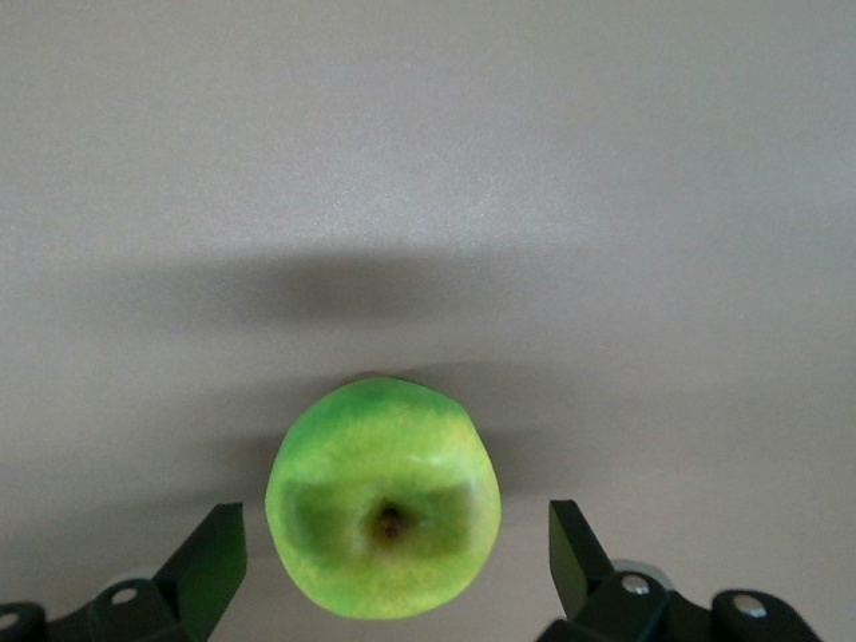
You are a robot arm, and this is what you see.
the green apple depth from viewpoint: 16.4 cm
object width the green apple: 7.7 cm
